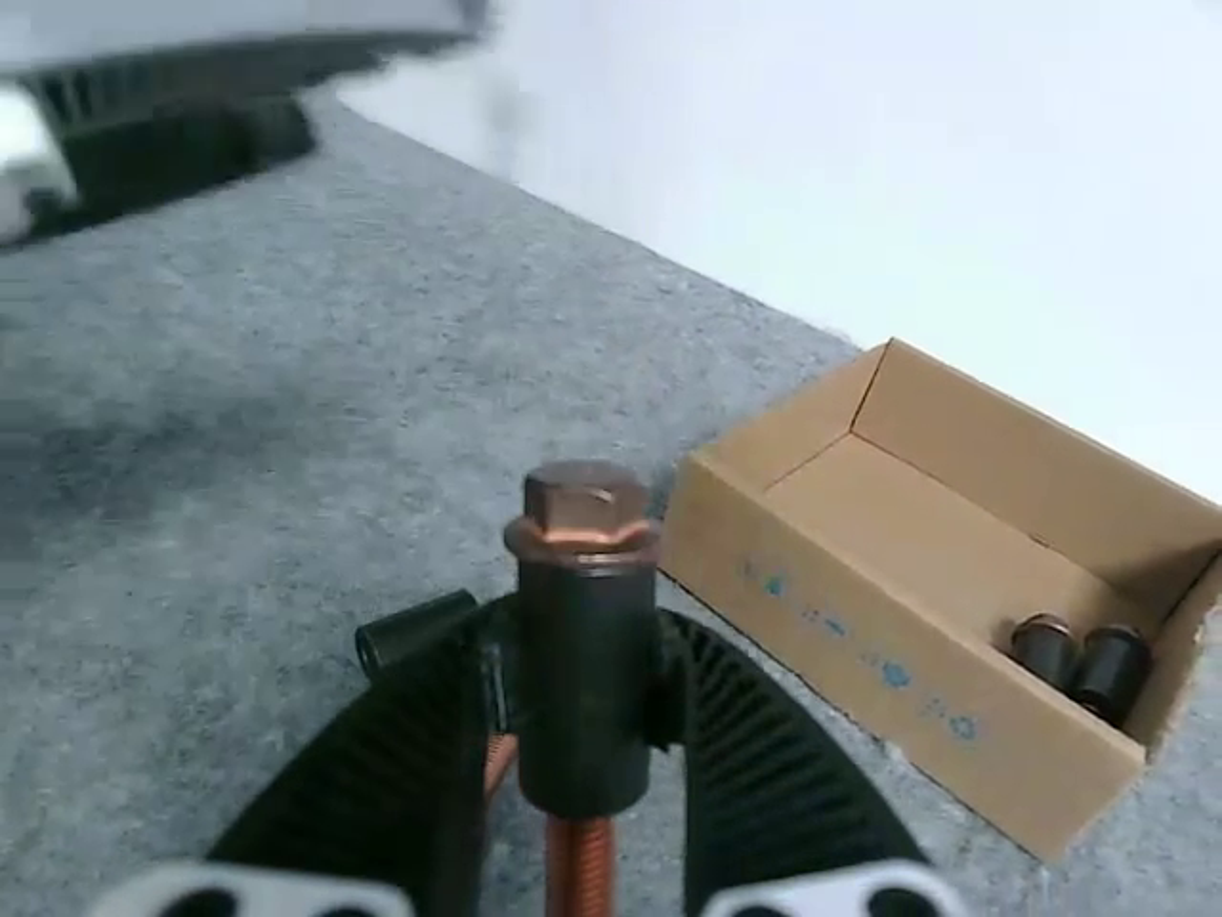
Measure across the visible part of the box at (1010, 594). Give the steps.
True size ~ 15.4 cm
Endpoints: (765, 411), (1175, 718)
Size in pixels = sqrt((1175 - 765)**2 + (718 - 411)**2) = 512 px
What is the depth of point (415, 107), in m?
0.61
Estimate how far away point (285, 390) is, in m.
0.35
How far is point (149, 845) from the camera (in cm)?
19.8
